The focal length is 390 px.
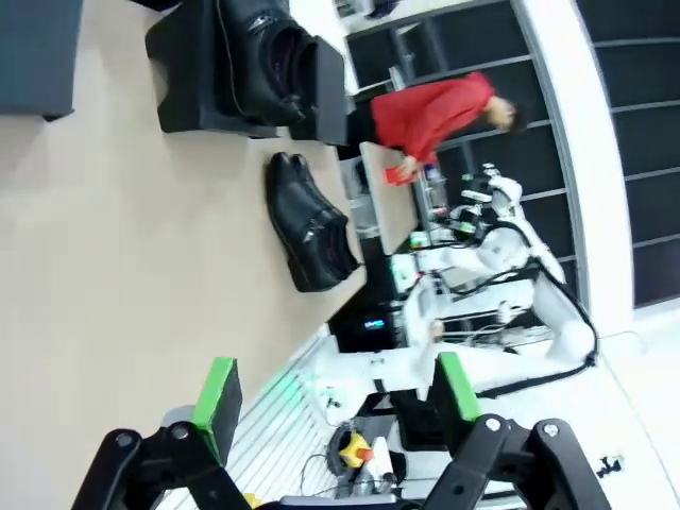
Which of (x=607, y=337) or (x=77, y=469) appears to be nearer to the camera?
(x=77, y=469)

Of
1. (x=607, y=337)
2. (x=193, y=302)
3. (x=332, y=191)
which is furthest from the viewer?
(x=607, y=337)

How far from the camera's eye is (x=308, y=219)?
0.684 metres

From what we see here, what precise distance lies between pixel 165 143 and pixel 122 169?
0.286ft

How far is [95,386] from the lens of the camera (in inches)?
11.78

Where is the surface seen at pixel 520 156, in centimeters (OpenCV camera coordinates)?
(227.0, -131.3, 436.2)

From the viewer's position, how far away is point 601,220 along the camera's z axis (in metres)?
3.881

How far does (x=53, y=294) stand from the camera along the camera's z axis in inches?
10.91

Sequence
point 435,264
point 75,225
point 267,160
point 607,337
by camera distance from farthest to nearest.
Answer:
point 607,337 → point 435,264 → point 267,160 → point 75,225

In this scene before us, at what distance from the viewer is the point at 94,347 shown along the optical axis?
1.013ft

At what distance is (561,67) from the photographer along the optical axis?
141.27 inches

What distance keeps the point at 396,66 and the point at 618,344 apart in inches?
181.39

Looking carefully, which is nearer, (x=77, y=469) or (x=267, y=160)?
(x=77, y=469)

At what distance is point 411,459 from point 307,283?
2.866m

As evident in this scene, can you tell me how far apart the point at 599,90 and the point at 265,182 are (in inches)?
181.76

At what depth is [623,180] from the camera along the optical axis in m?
3.641

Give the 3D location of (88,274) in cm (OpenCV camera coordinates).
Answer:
(-24.3, 1.3, 31.9)

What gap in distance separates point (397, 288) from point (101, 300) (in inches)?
70.93

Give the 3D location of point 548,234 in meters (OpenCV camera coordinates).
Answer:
(2.698, -0.347, 4.463)

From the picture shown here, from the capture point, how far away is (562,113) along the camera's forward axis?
375.2 centimetres

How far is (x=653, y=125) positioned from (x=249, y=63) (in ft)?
16.316

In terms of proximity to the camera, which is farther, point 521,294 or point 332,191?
point 521,294

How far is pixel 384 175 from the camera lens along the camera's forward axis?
2186 millimetres
